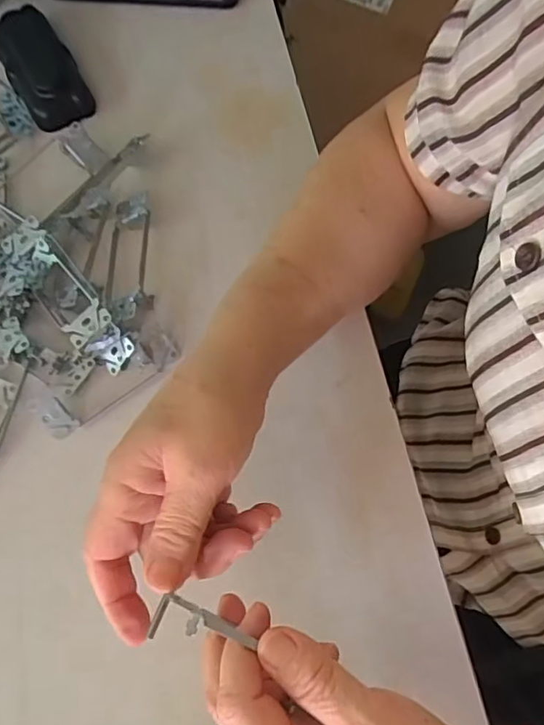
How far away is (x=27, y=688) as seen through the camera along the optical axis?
1.113 feet

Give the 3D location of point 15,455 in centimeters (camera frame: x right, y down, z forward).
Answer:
(-18.1, 6.7, 39.2)

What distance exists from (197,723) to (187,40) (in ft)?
1.760

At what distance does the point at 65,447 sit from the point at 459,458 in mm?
296

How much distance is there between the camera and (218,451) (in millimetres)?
266

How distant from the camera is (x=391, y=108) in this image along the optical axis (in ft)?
1.265

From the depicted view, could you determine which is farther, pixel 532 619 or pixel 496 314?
pixel 532 619

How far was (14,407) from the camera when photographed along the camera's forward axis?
400 millimetres

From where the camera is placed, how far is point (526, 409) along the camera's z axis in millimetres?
271

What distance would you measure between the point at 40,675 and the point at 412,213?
0.398 m

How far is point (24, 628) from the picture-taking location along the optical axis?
1.156 ft

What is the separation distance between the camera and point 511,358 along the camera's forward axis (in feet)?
0.904

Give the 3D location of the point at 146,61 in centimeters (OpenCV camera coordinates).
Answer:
(-10.7, -25.4, 51.9)

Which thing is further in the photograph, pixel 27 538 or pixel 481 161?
pixel 27 538

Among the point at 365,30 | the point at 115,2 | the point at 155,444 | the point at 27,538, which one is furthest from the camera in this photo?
the point at 365,30

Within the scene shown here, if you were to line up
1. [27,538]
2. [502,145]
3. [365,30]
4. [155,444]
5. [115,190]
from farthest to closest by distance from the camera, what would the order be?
[365,30] → [115,190] → [27,538] → [502,145] → [155,444]

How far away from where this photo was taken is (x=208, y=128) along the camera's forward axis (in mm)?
485

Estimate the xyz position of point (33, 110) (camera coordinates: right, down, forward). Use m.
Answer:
(-0.191, -0.197, 0.483)

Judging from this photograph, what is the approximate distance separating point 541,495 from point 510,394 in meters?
0.054

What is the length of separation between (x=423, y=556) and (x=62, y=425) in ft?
0.878

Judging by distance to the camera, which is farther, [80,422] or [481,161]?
[80,422]

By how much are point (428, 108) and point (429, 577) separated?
287 millimetres

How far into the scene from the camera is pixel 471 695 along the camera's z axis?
1.014 ft
